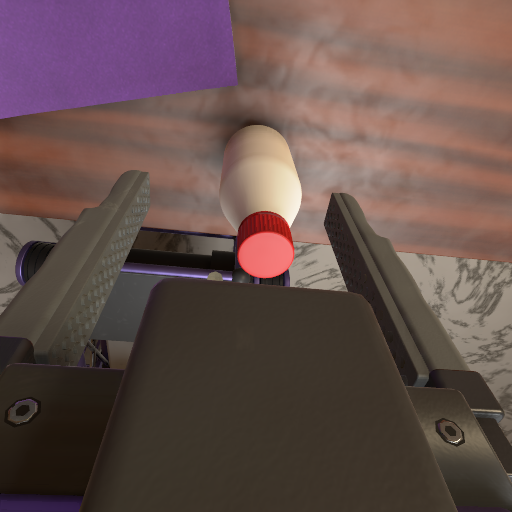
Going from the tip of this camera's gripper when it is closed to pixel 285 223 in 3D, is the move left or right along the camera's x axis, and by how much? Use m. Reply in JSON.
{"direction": "right", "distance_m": 0.024}

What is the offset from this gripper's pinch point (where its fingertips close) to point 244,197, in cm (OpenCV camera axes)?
(0.0, -1.1, 6.1)

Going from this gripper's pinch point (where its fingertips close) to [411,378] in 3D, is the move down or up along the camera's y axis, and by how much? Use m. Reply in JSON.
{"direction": "down", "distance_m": 0.055}

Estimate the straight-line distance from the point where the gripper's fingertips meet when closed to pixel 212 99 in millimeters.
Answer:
176

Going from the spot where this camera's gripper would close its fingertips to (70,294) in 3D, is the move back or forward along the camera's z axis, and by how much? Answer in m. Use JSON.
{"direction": "back", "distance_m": 0.076}

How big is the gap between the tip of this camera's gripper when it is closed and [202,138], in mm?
179

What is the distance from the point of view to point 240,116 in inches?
12.33

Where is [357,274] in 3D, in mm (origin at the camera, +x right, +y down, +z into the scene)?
(34, 6, 124)

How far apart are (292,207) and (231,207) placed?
0.040 meters

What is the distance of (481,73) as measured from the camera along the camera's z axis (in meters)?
0.300

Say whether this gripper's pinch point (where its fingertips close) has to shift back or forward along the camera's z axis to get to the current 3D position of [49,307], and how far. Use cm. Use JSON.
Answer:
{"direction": "back", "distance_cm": 8.2}

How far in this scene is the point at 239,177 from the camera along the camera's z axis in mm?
240

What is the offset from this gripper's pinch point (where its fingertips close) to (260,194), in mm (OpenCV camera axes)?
(10, -12, 58)

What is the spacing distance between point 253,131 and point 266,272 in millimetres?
143

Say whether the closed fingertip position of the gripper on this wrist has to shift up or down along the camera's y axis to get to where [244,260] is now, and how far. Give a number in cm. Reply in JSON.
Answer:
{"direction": "down", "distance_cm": 2.8}

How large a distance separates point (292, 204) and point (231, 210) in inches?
1.57

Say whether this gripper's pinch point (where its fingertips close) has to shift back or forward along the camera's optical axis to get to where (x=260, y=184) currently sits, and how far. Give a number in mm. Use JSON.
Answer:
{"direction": "forward", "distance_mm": 63}

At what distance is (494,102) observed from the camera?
0.313 metres

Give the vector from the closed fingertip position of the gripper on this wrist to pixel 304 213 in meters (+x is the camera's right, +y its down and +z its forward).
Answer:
(0.056, -0.017, 0.201)

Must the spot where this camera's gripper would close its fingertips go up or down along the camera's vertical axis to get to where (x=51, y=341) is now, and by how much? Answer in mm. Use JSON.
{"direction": "down", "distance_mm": 44}
